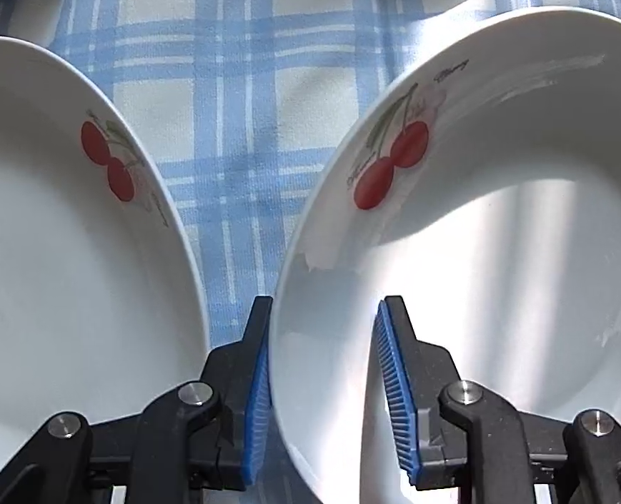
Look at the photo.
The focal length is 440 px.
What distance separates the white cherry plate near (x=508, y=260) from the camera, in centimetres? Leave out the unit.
15
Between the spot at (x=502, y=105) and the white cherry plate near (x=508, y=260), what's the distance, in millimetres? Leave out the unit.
56
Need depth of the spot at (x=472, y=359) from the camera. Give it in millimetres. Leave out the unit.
146
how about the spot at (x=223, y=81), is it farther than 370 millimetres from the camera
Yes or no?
No
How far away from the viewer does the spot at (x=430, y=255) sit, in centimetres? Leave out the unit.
14
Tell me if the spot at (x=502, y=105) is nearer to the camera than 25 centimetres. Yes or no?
Yes
